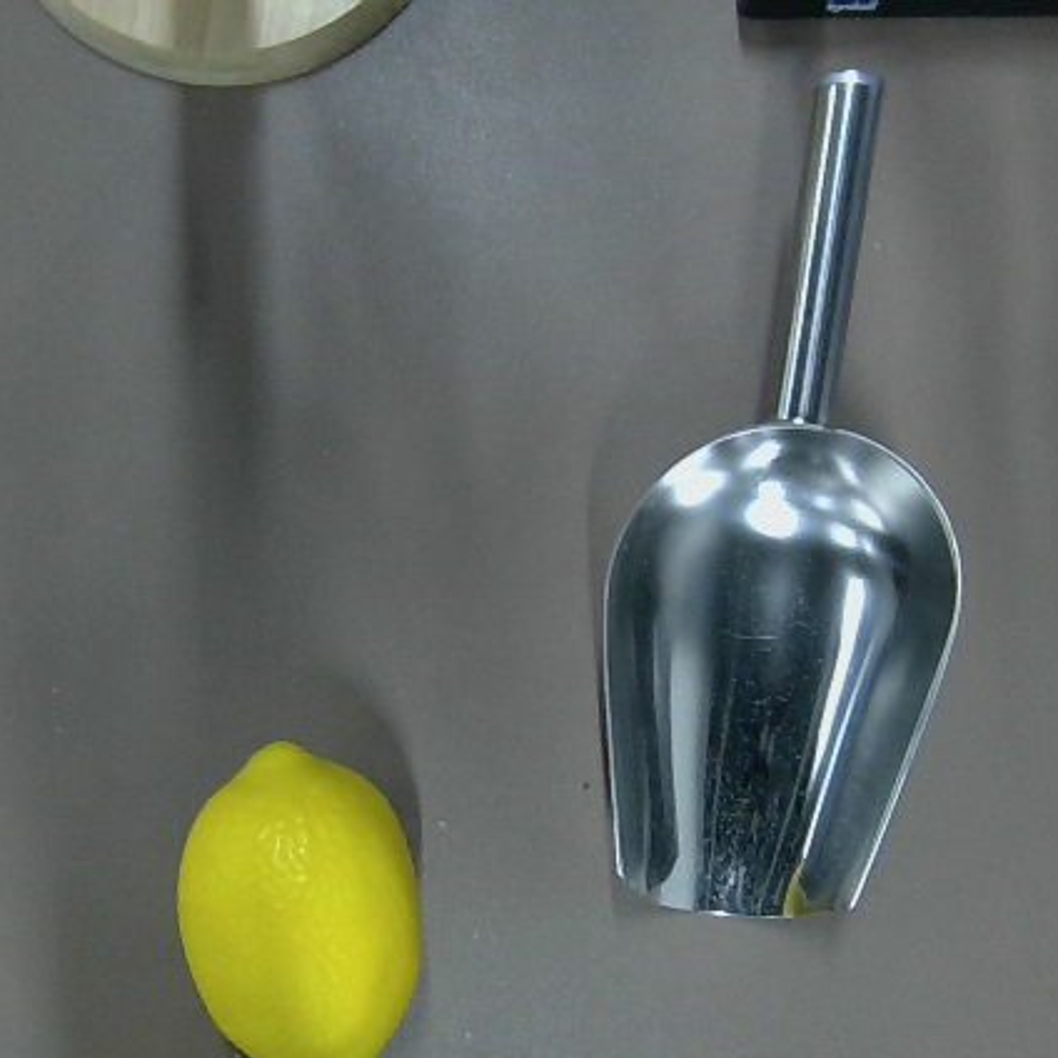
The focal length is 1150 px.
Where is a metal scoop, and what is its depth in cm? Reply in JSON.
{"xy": [784, 572], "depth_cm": 32.0}
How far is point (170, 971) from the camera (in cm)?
35.1
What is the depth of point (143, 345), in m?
0.358
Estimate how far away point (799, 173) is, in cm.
35.9
